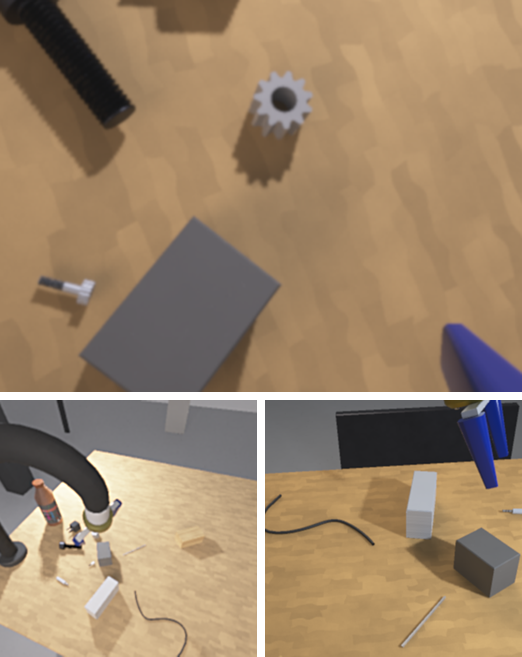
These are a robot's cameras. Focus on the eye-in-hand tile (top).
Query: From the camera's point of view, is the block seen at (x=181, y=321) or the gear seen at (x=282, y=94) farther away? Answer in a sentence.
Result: My answer is the gear.
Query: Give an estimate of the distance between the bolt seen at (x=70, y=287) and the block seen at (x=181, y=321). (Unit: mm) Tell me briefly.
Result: Just about 58 mm.
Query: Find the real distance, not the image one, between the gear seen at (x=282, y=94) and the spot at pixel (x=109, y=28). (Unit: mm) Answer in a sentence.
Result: It's about 79 mm.
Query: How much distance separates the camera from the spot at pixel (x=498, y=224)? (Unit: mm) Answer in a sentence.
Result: I'd estimate 289 mm.
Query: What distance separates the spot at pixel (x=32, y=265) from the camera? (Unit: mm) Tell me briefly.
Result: Roughly 260 mm.
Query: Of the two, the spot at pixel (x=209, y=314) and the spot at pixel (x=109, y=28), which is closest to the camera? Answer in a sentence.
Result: The spot at pixel (x=209, y=314) is nearer the lens.
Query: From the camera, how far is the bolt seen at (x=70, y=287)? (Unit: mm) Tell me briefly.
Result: 254 mm from the camera.
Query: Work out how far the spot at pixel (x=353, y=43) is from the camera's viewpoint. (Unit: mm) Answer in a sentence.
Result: I'd estimate 292 mm.
